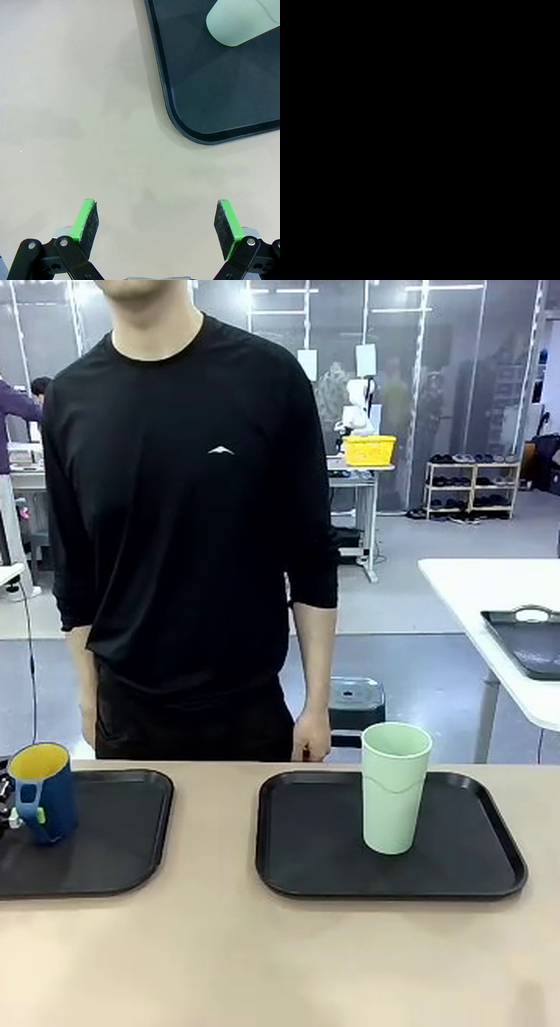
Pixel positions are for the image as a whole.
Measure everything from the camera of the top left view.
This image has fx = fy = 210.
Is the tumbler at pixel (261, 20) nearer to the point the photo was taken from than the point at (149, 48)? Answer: Yep.
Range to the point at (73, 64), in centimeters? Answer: 25.1
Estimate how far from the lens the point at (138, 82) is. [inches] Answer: 10.3
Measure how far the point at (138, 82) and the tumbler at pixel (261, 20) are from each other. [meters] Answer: 0.166
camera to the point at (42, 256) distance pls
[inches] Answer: 3.2
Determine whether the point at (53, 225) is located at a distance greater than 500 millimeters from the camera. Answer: Nope.
